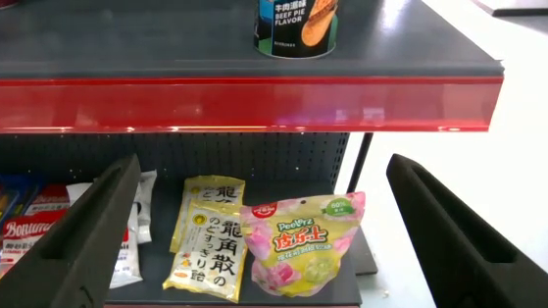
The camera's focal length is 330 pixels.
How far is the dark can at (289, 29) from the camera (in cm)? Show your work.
Actual size ≈ 6.1 cm
Endpoints: (254, 29), (336, 29)
Size in pixels = 336 - 254 = 82 px
Depth = focal length · actual size / size in pixels = 330 · 6.1 / 82 = 24.5 cm
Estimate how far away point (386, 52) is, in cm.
25.3
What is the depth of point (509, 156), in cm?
152.7
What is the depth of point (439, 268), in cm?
9.2
